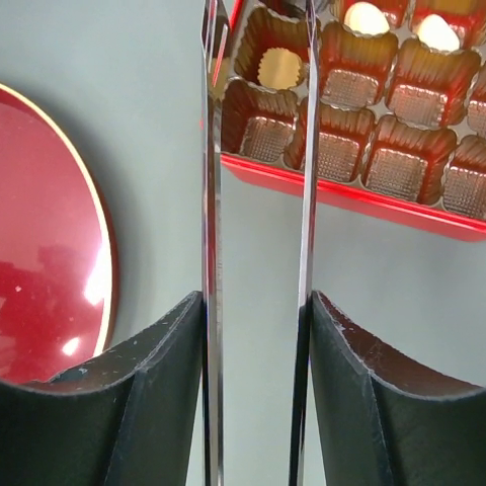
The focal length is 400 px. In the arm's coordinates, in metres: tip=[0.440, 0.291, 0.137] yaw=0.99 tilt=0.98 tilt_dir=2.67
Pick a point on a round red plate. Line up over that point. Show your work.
Round red plate: at (28, 258)
Where the gripper would land: (286, 294)
Gap right in the picture ≈ -0.190 m
Gap up in the picture ≈ 0.025 m
Picture right, in the arm's axes = (cos(yaw), sin(yaw)) = (cos(0.99), sin(0.99)) = (0.549, 0.836)
Picture up, in the arm's axes = (-sin(yaw), cos(yaw)) = (-0.836, 0.549)
Move = gap right · picture right + gap up · picture up = -0.190 · (0.549, 0.836) + 0.025 · (-0.836, 0.549) = (-0.125, -0.145) m
Target = tip + move = (0.440, 0.291) + (-0.125, -0.145) = (0.315, 0.146) m
Length of the move = √((-0.125)² + (-0.145)²) = 0.191 m
Already lined up (within 0.02 m)? 0.191 ≥ 0.02, so no
